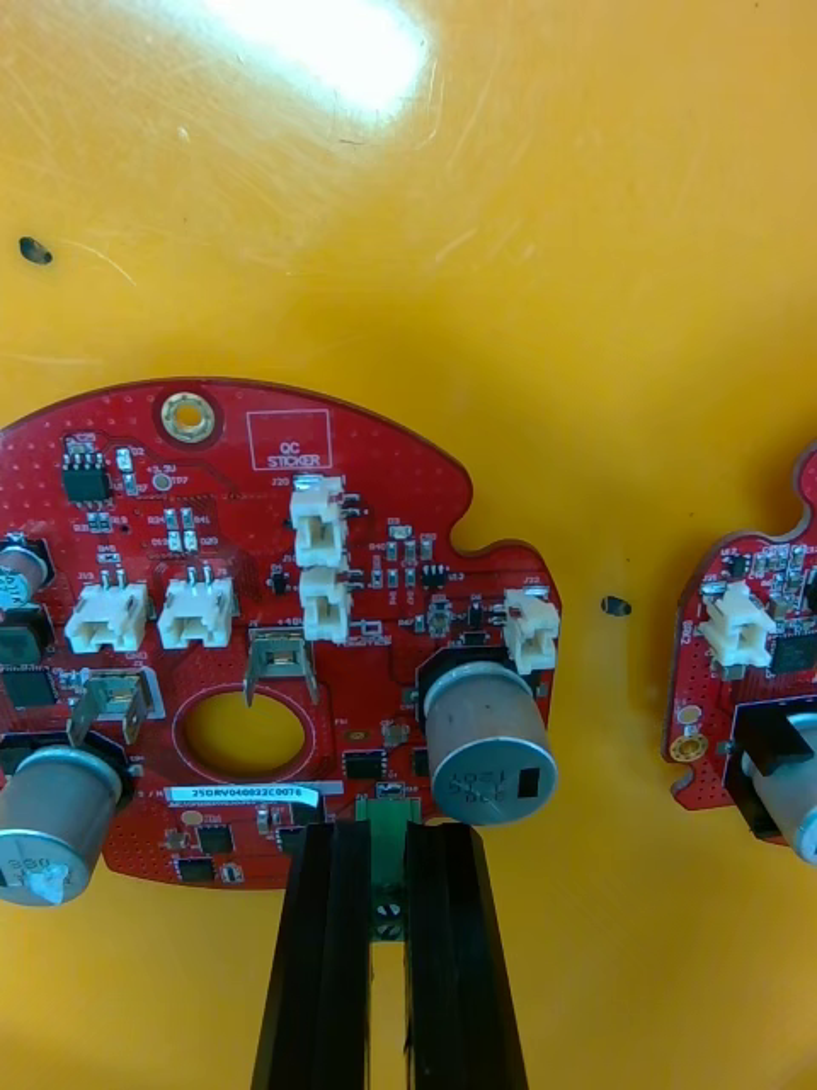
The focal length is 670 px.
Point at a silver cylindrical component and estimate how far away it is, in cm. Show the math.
Position in the image: (485, 740)
Edges: (476, 663), (501, 822)
Size in pixels = √((501 - 476)² + (822 - 663)²) = 161 px
Real size ≈ 2.0 cm
Distance from the camera = focal length × real size / size in pixels = 670 × 2.0 / 161 = 8.3 cm
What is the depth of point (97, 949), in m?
0.123
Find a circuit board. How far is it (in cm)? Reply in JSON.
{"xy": [154, 504], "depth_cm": 8.3}
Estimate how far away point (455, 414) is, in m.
0.092
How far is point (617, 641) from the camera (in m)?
0.104
